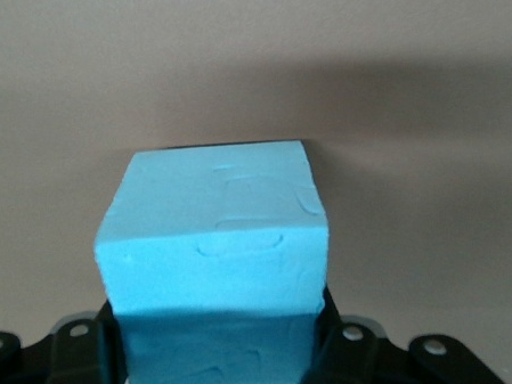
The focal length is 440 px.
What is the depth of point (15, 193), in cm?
20.4
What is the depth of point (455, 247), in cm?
18.5
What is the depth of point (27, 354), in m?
0.11
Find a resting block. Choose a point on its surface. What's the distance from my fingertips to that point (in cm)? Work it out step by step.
Where the fingertips would meet: pixel (228, 291), depth ~ 16.4 cm
Resting block: pixel (212, 242), depth ~ 11.0 cm
Forward = object depth - fingertip depth = 11.0 - 16.4 = -5.4 cm
Right of the fingertips ~ 0.0 cm
Down from the fingertips ~ -3.2 cm
Distance = sqrt(forward**2 + right**2 + down**2) = sqrt((-5.4)**2 + 0.0**2 + (-3.2)**2) = 6.3 cm
